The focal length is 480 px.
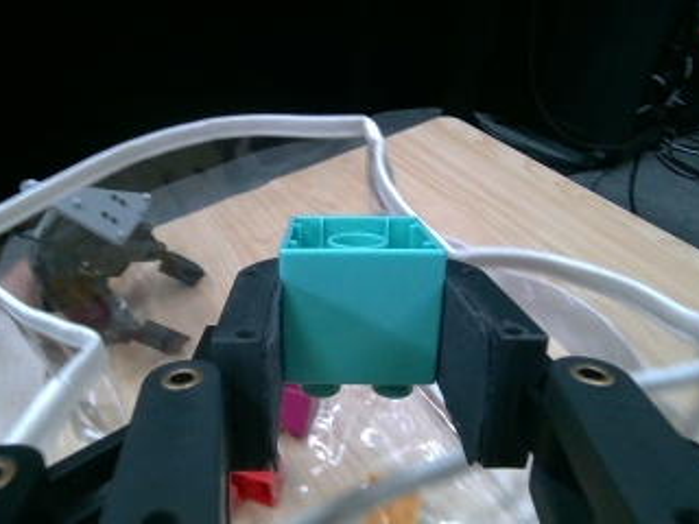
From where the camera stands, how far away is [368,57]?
1477mm

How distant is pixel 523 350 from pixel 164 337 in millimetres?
351

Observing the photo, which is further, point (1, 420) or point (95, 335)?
point (1, 420)

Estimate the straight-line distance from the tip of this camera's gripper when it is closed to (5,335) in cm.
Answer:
17.6

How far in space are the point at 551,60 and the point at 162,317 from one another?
1485 millimetres

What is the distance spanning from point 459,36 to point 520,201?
1.158 meters

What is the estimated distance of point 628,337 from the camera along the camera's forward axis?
15.60 inches

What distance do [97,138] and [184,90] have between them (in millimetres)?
260

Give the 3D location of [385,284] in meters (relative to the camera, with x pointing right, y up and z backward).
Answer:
(0.007, -0.004, -0.090)

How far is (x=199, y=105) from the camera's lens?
128.1 centimetres

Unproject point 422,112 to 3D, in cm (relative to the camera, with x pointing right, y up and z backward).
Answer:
(25.8, 53.4, -171.4)

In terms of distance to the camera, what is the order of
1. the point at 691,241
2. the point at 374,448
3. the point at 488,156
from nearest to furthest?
the point at 374,448
the point at 488,156
the point at 691,241

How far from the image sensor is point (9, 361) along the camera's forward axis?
0.644ft

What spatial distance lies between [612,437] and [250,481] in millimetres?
279

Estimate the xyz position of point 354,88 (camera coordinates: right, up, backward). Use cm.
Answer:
(1.5, 55.5, -152.1)

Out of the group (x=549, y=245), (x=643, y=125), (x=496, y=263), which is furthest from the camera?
(x=643, y=125)

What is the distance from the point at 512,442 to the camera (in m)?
0.075

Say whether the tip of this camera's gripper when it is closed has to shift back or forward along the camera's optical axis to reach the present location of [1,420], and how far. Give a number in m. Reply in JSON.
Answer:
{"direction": "forward", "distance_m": 0.079}

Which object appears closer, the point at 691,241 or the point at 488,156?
the point at 488,156

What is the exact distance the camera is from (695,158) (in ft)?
5.553

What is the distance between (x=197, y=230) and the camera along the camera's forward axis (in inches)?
19.84

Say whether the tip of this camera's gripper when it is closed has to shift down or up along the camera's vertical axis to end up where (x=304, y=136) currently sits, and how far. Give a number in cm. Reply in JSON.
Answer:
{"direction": "up", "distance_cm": 7.1}

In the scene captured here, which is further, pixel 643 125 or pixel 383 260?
pixel 643 125

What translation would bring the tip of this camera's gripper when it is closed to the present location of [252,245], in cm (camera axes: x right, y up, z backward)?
(-10.2, 2.4, -37.3)

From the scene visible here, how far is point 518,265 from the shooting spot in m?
0.180

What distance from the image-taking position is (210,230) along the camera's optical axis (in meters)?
0.504

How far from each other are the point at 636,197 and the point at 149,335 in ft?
5.288
